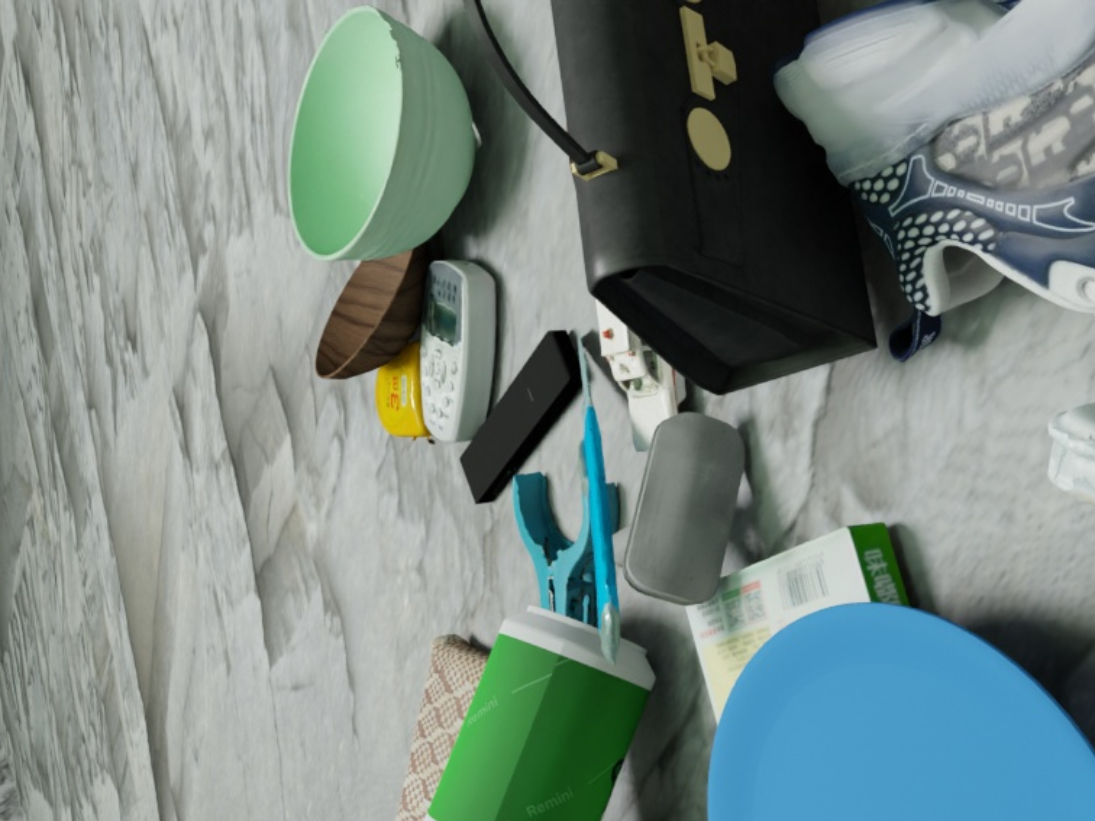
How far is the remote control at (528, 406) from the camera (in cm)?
79.8
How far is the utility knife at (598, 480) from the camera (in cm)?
66.9
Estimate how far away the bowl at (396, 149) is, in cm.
80.6
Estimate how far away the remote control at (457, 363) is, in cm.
83.6
